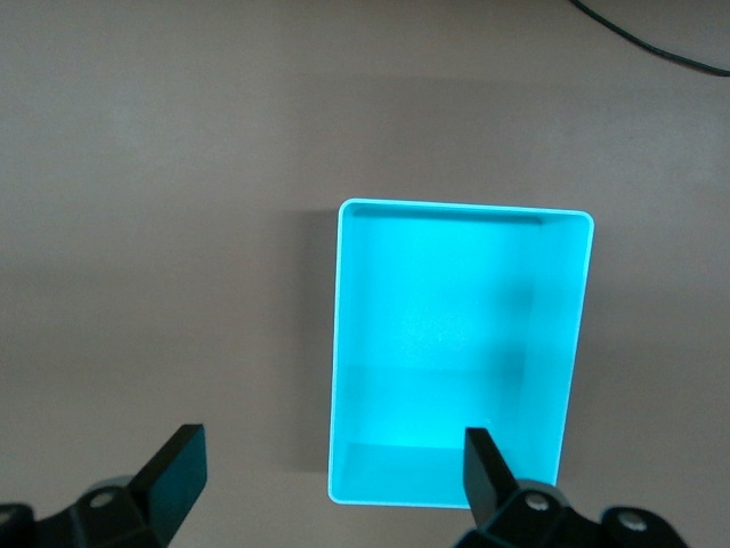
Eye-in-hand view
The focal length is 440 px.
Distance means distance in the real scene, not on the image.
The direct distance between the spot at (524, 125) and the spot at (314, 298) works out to 0.304 m.
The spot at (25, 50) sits 0.471 m from the camera.
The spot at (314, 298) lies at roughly 0.513 m from the camera.
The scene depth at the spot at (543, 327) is 0.492 m.
